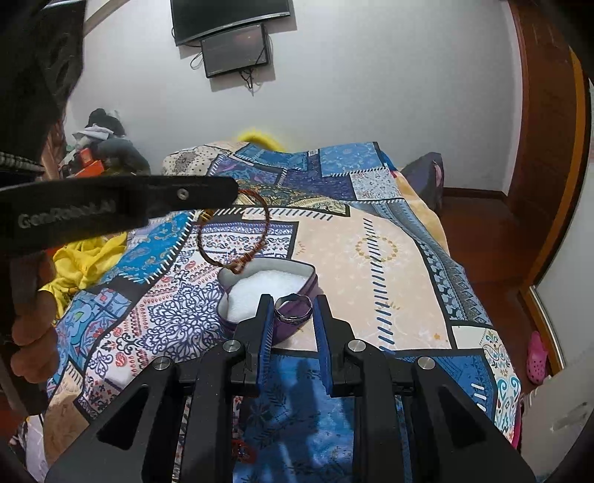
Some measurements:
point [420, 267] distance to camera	233 millimeters
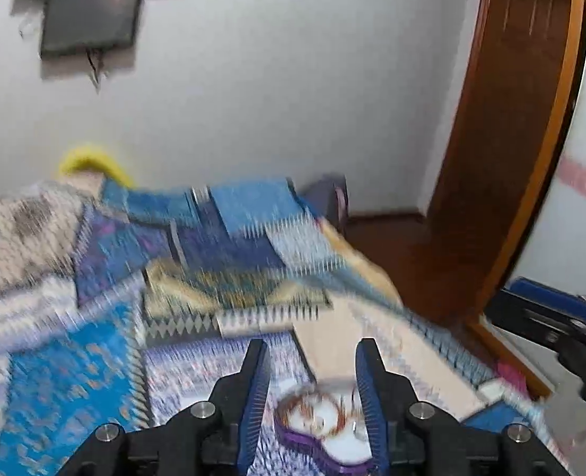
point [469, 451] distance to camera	54 millimeters
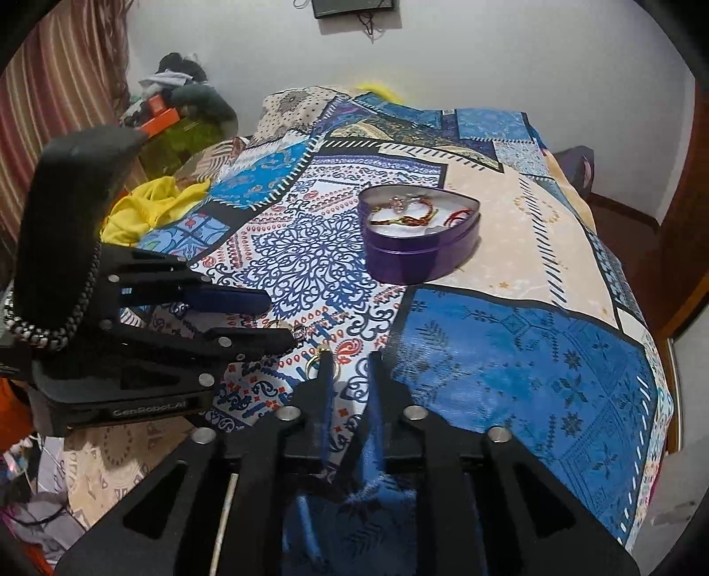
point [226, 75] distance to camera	1174 millimeters
